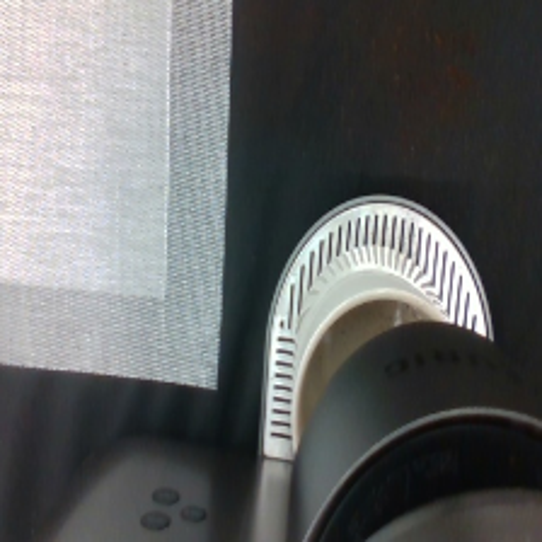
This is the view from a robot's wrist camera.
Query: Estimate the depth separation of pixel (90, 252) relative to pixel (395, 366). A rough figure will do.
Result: Pixel (90, 252) is 24 centimeters farther back.
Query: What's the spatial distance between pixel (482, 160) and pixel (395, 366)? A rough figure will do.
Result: 25 centimeters or so.
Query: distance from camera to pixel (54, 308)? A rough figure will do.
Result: The depth is 43 centimeters.
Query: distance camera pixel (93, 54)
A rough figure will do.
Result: I'd estimate 41 centimeters.
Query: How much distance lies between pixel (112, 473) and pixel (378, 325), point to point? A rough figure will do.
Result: Roughly 18 centimeters.
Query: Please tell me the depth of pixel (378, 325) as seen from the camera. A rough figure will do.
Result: The depth is 37 centimeters.
